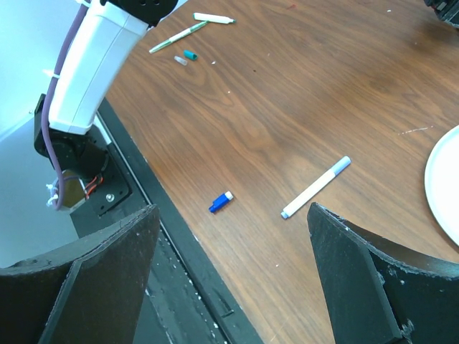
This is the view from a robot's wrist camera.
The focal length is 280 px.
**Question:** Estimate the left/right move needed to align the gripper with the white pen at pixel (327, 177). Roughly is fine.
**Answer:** right by 5 in

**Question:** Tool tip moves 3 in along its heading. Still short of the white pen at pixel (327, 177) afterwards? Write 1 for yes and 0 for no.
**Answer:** 1

